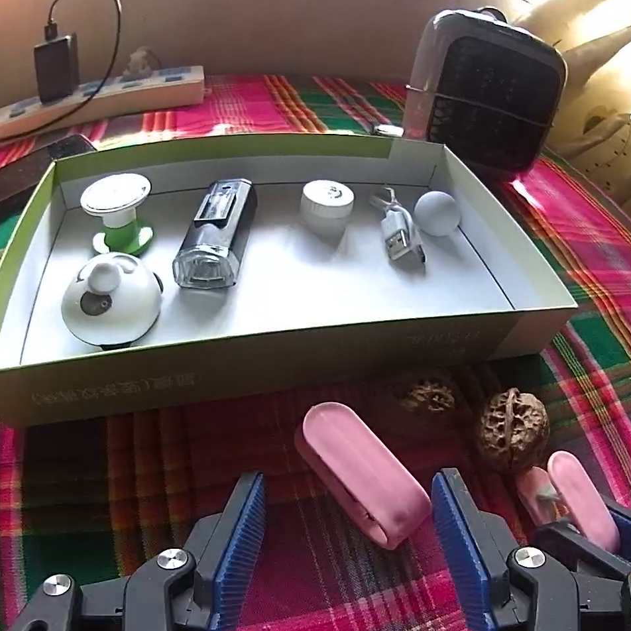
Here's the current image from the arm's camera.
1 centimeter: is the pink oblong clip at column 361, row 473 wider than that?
yes

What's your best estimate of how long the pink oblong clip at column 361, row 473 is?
roughly 4.7 centimeters

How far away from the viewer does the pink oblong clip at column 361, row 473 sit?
roughly 11.3 centimeters

